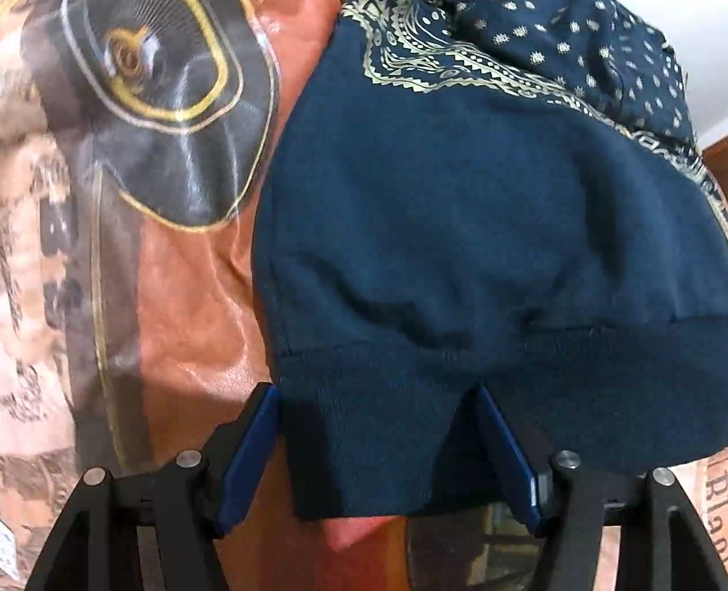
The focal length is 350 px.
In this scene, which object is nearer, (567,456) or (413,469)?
(567,456)

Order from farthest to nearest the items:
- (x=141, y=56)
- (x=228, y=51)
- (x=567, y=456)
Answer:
(x=228, y=51)
(x=141, y=56)
(x=567, y=456)

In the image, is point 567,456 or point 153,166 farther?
point 153,166

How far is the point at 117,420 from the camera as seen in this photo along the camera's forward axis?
3.59 inches

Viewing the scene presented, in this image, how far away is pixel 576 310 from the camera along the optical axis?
0.107 meters

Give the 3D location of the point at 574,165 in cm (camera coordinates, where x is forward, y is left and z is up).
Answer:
(11.5, -8.3, 5.3)

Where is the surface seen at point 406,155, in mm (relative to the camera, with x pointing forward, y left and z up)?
(120, -15, 51)

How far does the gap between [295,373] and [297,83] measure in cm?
12.7

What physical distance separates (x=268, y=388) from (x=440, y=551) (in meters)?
0.079

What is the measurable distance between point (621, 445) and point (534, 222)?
87 mm

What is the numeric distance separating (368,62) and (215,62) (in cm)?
7.5

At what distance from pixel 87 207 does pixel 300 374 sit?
98mm

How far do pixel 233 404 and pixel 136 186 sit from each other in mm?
87

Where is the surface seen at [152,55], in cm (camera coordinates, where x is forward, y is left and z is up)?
(10.1, 8.9, 10.0)

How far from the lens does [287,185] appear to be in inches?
4.66

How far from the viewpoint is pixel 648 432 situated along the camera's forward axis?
8.9 centimetres

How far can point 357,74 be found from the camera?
0.462 ft

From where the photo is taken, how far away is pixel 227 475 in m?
0.068

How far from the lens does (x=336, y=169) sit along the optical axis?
120 millimetres

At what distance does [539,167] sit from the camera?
116mm

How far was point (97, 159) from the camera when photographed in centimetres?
9.4

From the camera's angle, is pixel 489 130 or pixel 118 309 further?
pixel 489 130

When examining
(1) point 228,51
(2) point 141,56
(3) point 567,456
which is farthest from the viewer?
(1) point 228,51
